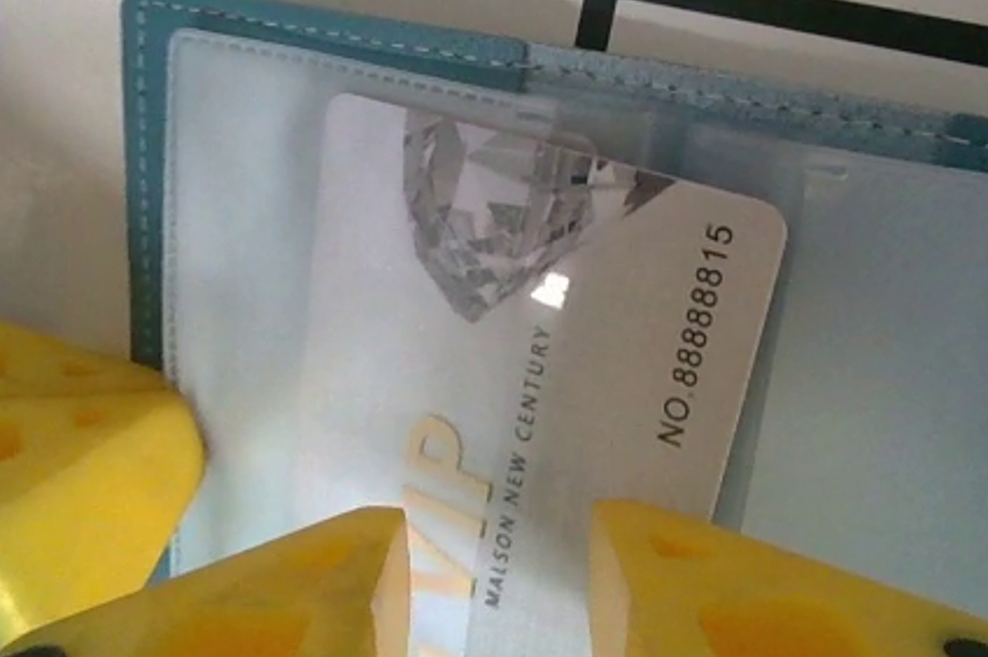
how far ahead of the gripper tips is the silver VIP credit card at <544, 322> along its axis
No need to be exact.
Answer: 2 cm
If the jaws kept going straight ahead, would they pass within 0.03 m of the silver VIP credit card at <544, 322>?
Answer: Yep
